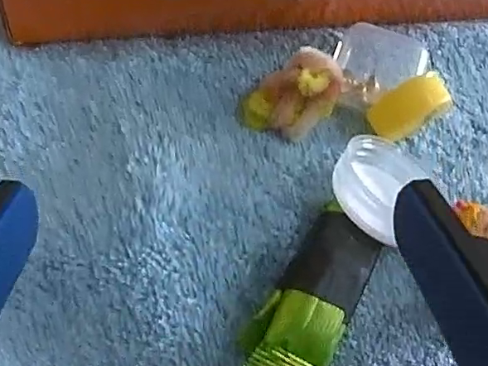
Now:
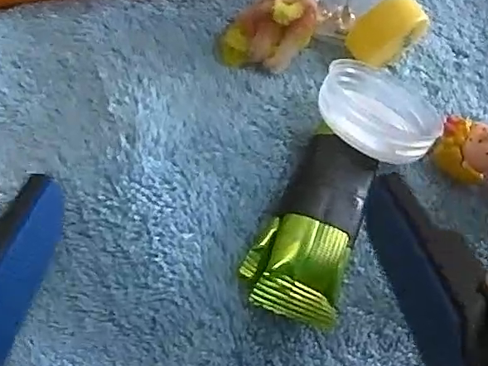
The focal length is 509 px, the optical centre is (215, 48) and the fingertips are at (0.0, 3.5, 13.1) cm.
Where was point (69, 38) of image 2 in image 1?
[93, 85]
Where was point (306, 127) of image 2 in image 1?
[318, 200]
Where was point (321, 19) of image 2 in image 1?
[345, 89]
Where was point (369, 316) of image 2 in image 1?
out of view
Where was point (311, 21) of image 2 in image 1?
[334, 93]
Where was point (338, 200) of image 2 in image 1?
[338, 278]
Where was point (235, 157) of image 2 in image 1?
[246, 226]
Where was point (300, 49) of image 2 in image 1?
[321, 117]
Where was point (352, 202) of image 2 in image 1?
[352, 281]
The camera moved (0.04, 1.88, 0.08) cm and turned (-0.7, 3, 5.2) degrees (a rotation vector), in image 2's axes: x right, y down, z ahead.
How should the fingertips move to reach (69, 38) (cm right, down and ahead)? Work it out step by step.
Match in image 1: (93, 85)
Lens distortion: small
With the camera's turn undone = (93, 85) rotated by (0.7, -3, -5.2) degrees = (68, 91)
Disparity in y = 91 - 38 = 53 px
Pixels from centre = 91 - 48 = 43 px
Depth = (focal length · move down - pixels from centre · move ahead) / disparity = (509 · 1.88 - 43 · 0.08) / 53 = (956.92 - 3.44) / 53 = 953.48 / 53 = 18.0 cm
Right of the camera = (x - centre x) · depth / focal length = (69 - 215) · 18.0 / 509 = -5.2 cm
Down from the camera = (y - centre y) · depth / focal length = (38 - 48) · 18.0 / 509 = -0.4 cm
Offset = (right, down, depth) - fingertips = (-5.2, -0.4, 18.0) - (0.0, 3.5, 13.1) = (-5.2, -3.9, 4.9) cm
If I closed now, would that point be between the fingertips? no
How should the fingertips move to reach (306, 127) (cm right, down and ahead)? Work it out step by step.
Match in image 1: (318, 200)
Lens distortion: too large to triangulate
Estimated depth ≈ 15.7 cm
Right of the camera = (x - centre x) · depth / focal length = (306 - 215) · 15.7 / 509 = 2.8 cm
Down from the camera = (y - centre y) · depth / focal length = (127 - 48) · 15.7 / 509 = 2.4 cm
Offset = (right, down, depth) - fingertips = (2.8, 2.4, 15.7) - (0.0, 3.5, 13.1) = (2.8, -1.1, 2.6) cm
If I closed now, would that point be between the fingertips? no
